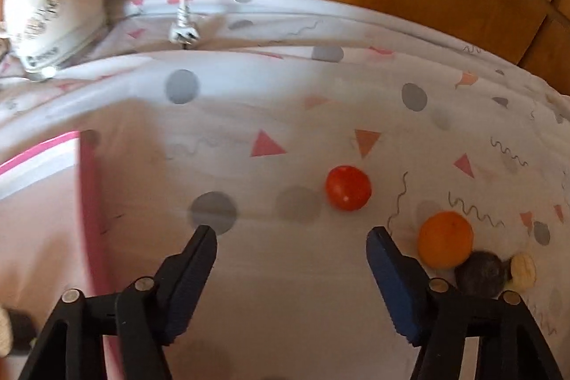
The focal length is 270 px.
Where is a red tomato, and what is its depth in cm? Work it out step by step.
Pixel: (347, 188)
Edges: (324, 186), (371, 191)
Size in pixels = √((371 − 324)² + (191 − 186)²) = 47 px
Real size ≈ 3.1 cm
Distance = focal length × real size / size in pixels = 270 × 3.1 / 47 = 17.8 cm
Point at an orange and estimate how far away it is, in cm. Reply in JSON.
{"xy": [445, 239], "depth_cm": 14.4}
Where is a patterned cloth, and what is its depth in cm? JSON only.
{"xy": [292, 124], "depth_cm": 21.6}
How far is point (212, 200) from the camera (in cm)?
16.8
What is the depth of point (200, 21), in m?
0.30
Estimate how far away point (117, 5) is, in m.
0.30
